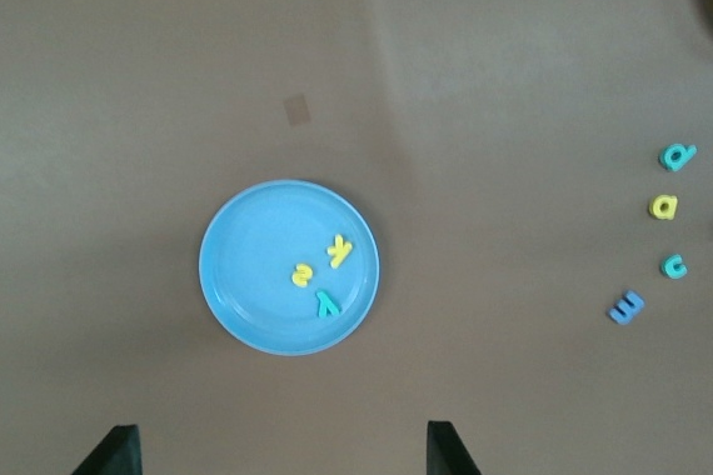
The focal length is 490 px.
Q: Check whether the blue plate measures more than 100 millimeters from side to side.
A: Yes
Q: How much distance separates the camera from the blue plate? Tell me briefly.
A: Relative to the camera, the blue plate sits at a depth of 542 millimeters.
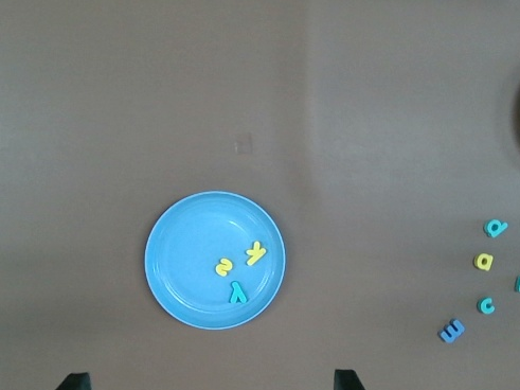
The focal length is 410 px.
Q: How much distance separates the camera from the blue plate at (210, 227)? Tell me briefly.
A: Relative to the camera, the blue plate at (210, 227) sits at a depth of 596 millimeters.
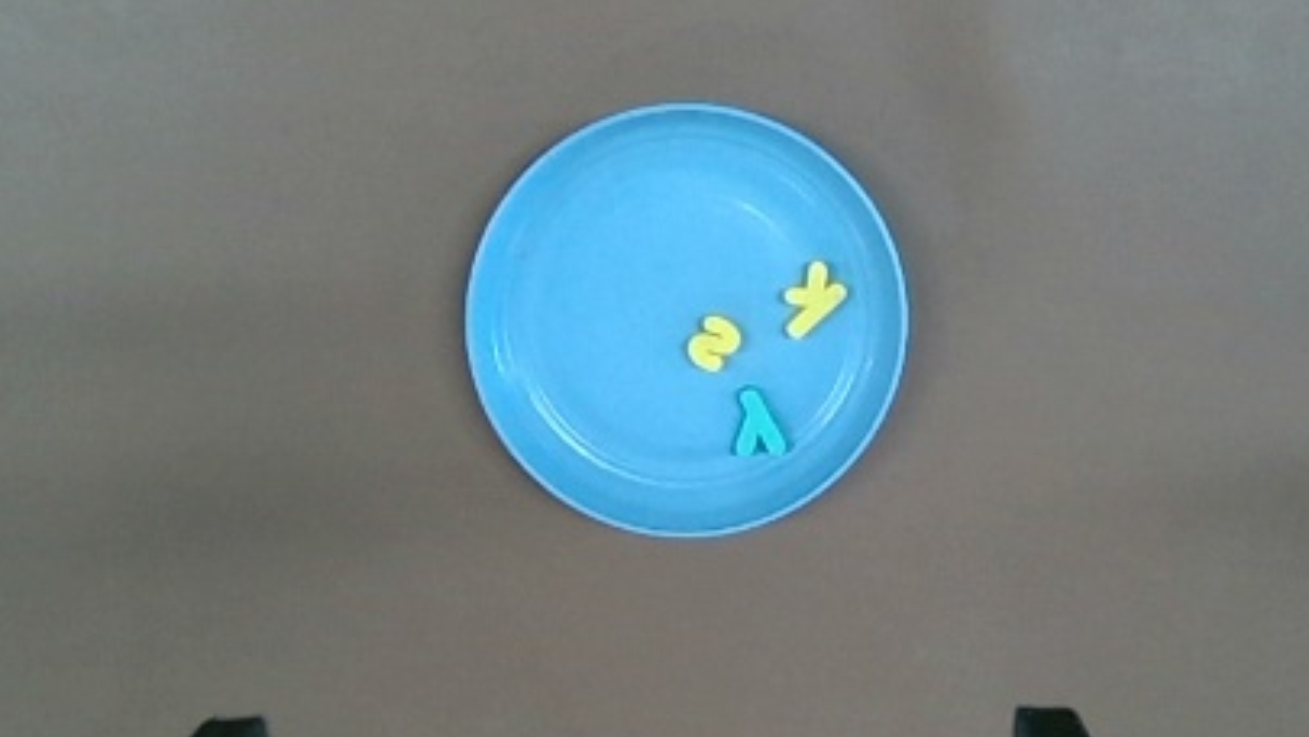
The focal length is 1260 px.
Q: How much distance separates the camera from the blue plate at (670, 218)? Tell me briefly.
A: Relative to the camera, the blue plate at (670, 218) sits at a depth of 577 millimeters.
